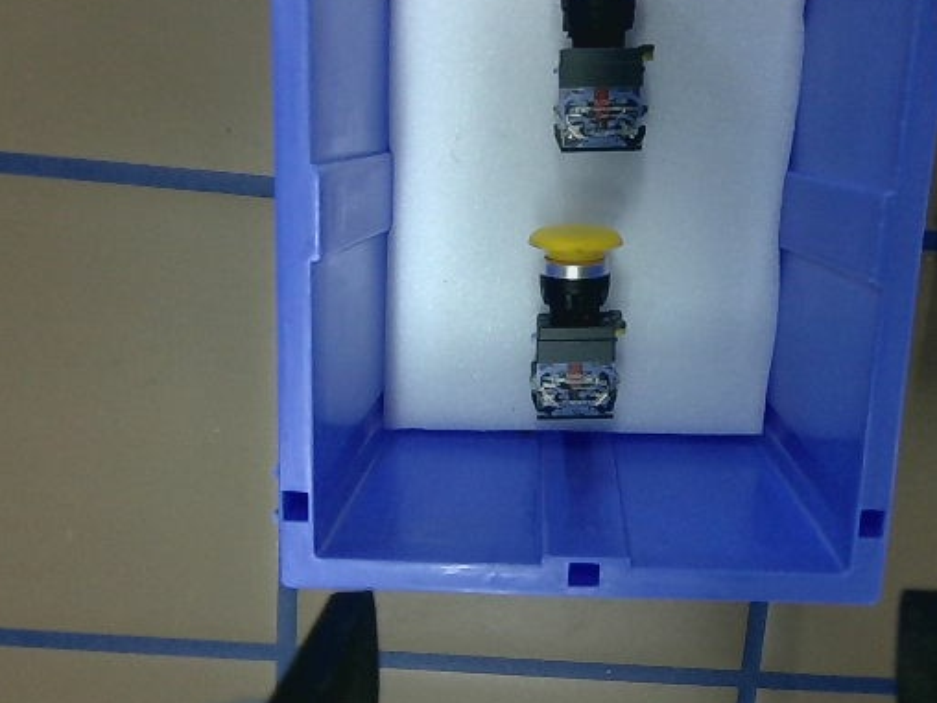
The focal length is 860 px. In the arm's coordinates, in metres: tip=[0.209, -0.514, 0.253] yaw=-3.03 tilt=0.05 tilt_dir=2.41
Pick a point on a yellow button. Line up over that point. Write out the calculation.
Yellow button: at (578, 325)
Where the gripper would land: (597, 371)
Gap right in the picture ≈ -0.007 m
Gap up in the picture ≈ 0.019 m
Picture right, in the arm's axes = (cos(yaw), sin(yaw)) = (cos(-3.03), sin(-3.03)) = (-0.994, -0.111)
Picture up, in the arm's axes = (-sin(yaw), cos(yaw)) = (0.111, -0.994)
Move = gap right × picture right + gap up × picture up = -0.007 × (-0.994, -0.111) + 0.019 × (0.111, -0.994) = (0.009, -0.018) m
Target = tip + move = (0.209, -0.514) + (0.009, -0.018) = (0.218, -0.532) m
Distance to move = √(0.009² + (-0.018)²) = 0.02012 m
Lined up before moving (within 0.02 m)? 0.02012 ≥ 0.02, so no
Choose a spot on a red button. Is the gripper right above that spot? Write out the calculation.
Red button: at (596, 48)
Where the gripper would land: (597, 371)
Gap right in the picture ≈ 0.002 m
Gap up in the picture ≈ 0.128 m
Picture right, in the arm's axes = (cos(yaw), sin(yaw)) = (cos(-3.03), sin(-3.03)) = (-0.994, -0.111)
Picture up, in the arm's axes = (-sin(yaw), cos(yaw)) = (0.111, -0.994)
Move = gap right × picture right + gap up × picture up = 0.002 × (-0.994, -0.111) + 0.128 × (0.111, -0.994) = (0.012, -0.127) m
Target = tip + move = (0.209, -0.514) + (0.012, -0.127) = (0.221, -0.641) m
Distance to move = √(0.012² + (-0.127)²) = 0.128 m
Lined up (within 0.02 m)? 0.128 ≥ 0.02, so no
